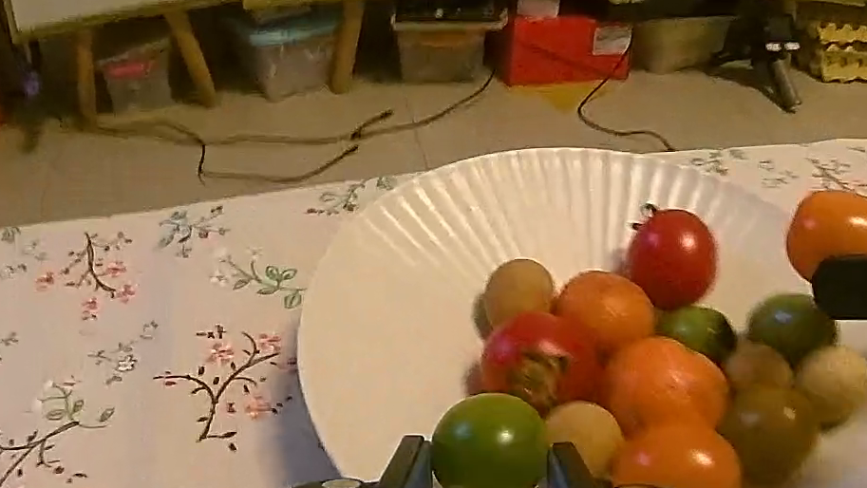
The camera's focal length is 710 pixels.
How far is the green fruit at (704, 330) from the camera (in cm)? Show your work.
Actual size ≈ 2.8 cm
Edge pixels: (665, 312), (735, 345)
Size in pixels = √((735 − 665)² + (345 − 312)²) = 77 px
Distance = focal length × actual size ÷ size in pixels = 710 × 2.8 ÷ 77 = 25.8 cm
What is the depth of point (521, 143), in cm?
104.4
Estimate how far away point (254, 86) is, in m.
1.136
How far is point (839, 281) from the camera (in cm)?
17.8
